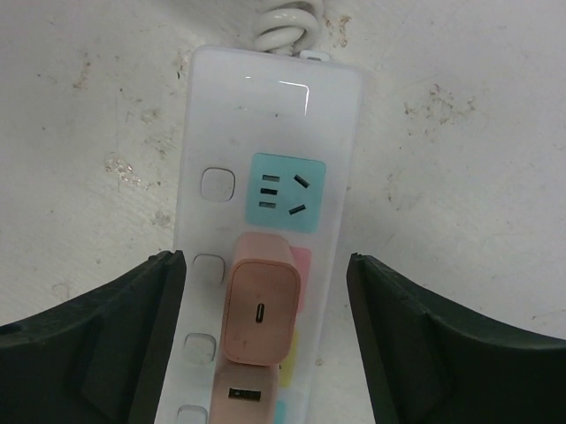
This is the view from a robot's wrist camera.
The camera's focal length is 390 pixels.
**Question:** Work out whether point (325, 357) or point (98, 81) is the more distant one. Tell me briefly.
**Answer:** It would be point (325, 357).

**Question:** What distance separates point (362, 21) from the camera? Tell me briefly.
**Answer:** Around 195mm.

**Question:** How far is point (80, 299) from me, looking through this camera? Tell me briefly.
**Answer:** Around 93mm.

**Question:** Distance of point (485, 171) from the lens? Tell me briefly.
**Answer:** Maybe 213mm.

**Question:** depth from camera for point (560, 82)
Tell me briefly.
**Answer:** 205mm, roughly.

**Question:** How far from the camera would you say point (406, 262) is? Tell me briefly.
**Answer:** Its depth is about 221mm.

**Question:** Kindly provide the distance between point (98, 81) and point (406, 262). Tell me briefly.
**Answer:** Approximately 193mm.

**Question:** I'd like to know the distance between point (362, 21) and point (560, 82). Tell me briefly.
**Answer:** The distance is about 111mm.

